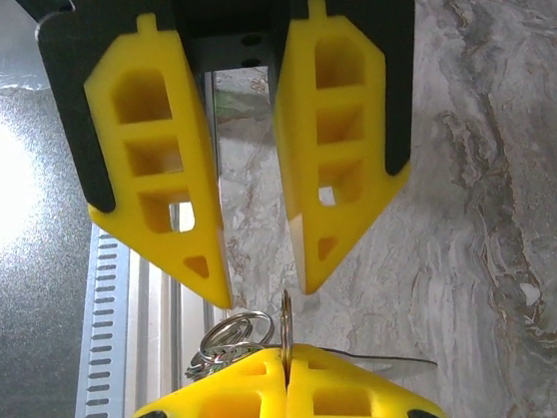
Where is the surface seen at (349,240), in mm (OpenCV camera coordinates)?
(17, 8, 91)

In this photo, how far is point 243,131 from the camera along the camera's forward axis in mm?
449

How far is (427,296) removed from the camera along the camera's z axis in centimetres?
36.6

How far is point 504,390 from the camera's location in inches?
12.98

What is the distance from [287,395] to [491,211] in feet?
1.335

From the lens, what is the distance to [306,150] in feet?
0.275

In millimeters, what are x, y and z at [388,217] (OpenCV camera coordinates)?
(114, 9, 403)

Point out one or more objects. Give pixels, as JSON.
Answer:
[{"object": "keyring", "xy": [284, 314]}]

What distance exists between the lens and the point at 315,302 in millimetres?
363

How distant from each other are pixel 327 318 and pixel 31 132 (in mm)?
387

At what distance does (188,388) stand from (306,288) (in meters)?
0.036

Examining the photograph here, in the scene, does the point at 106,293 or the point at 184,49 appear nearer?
the point at 184,49

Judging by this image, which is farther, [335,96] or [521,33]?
[521,33]

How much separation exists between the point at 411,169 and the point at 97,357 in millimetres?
365

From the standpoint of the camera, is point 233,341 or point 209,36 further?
point 233,341

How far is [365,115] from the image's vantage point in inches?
3.31

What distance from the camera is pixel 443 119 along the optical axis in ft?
1.513

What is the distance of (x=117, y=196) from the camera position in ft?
0.271
